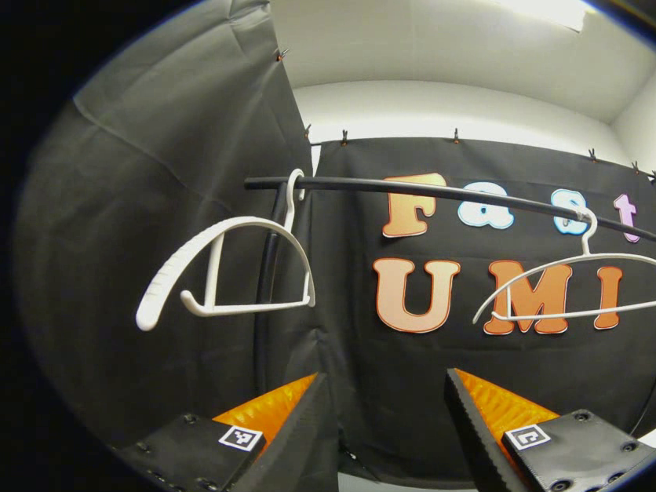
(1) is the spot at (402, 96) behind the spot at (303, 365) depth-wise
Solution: Yes
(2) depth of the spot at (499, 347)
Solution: 25.4 inches
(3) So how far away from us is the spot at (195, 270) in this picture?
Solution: 18.7 inches
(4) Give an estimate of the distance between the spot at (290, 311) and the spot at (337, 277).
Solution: 10.0 inches
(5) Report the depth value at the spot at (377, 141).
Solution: 47.5 inches
